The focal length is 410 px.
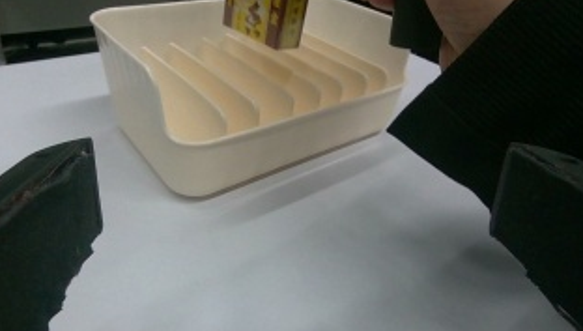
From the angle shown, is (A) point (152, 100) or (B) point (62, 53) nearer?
(A) point (152, 100)

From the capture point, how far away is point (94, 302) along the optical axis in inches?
7.85

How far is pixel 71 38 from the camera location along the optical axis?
197.2cm

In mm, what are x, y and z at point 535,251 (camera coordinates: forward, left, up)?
(83, -47, -16)

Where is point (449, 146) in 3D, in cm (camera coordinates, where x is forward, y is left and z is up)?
(17.2, -6.4, 0.8)

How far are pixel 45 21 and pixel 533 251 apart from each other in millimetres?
1865

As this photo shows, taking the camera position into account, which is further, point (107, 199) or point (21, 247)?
point (107, 199)

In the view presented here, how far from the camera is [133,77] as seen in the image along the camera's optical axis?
239 mm

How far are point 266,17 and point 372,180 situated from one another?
144 millimetres

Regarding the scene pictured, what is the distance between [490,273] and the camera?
255 mm

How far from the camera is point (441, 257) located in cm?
26.1

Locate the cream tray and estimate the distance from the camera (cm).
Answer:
(142, 90), 23.3 cm

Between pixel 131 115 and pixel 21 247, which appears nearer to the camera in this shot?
pixel 21 247

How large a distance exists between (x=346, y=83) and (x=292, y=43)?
0.075 meters

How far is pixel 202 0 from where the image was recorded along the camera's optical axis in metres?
0.334

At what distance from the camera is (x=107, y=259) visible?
221 mm

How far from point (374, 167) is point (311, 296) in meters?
0.139

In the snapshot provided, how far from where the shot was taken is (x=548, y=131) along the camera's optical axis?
156 millimetres
